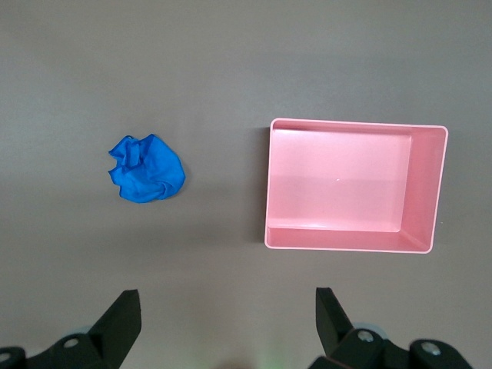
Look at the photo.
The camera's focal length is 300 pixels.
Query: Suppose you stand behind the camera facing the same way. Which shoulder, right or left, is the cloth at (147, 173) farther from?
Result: right
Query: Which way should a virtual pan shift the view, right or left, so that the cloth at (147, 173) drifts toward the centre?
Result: left
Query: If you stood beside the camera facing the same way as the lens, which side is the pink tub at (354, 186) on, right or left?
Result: right
